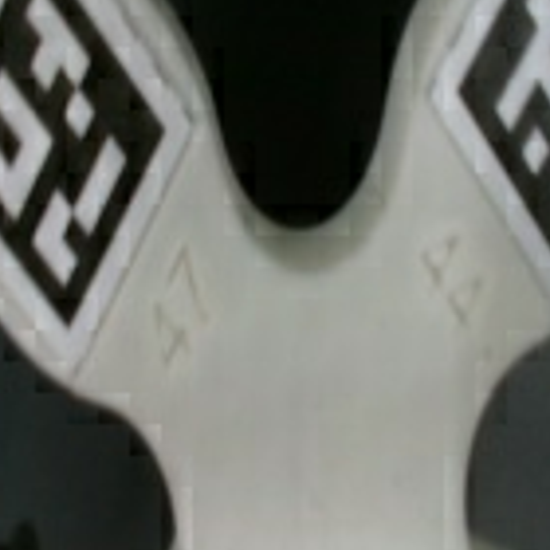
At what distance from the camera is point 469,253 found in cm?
7.9

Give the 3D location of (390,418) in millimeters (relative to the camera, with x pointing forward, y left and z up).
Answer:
(82, -15, -11)

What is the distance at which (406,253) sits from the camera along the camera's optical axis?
0.079 metres

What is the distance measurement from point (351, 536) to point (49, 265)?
4.4cm

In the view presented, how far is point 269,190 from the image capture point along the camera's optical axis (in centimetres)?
11.8

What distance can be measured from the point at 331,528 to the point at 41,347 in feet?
0.133

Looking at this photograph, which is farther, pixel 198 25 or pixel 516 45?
pixel 198 25

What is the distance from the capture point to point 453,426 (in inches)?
3.26

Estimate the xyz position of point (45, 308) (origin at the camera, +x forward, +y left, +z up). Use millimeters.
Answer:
(77, 29, -2)

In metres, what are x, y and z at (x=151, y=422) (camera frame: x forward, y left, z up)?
(0.081, 0.016, -0.011)

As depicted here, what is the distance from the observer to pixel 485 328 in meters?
0.081

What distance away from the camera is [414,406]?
0.270 ft

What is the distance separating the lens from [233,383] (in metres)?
0.080

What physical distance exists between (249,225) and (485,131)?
3.0 centimetres

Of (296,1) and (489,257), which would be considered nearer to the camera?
(489,257)

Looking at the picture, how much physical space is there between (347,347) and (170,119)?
2.8cm

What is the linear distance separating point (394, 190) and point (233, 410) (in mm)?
26

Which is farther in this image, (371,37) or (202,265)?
(371,37)

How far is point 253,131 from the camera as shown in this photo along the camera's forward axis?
0.116m

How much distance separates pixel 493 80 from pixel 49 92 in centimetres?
5.3

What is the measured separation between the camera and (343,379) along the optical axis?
81 mm
